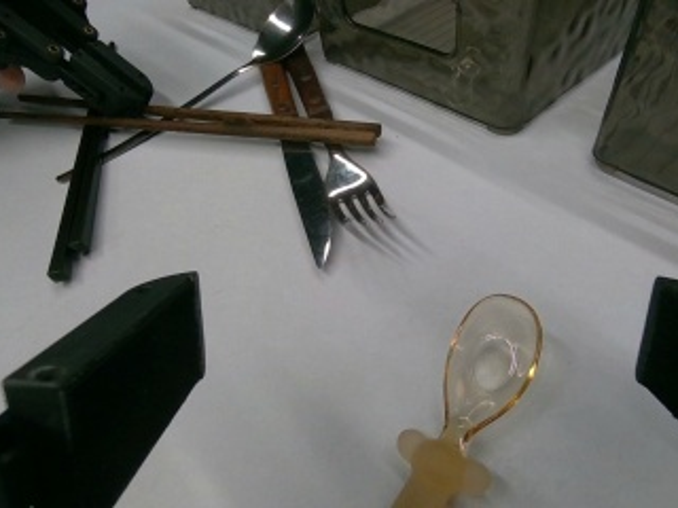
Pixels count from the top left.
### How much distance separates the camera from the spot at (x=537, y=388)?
Around 14 centimetres.

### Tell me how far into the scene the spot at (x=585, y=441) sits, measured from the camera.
13 centimetres or so.

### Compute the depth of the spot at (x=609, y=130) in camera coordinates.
19 centimetres, roughly.

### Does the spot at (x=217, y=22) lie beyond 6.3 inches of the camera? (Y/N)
Y.

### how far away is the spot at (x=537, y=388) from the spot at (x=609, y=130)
~12 centimetres

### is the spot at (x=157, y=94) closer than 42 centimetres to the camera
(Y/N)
Y.

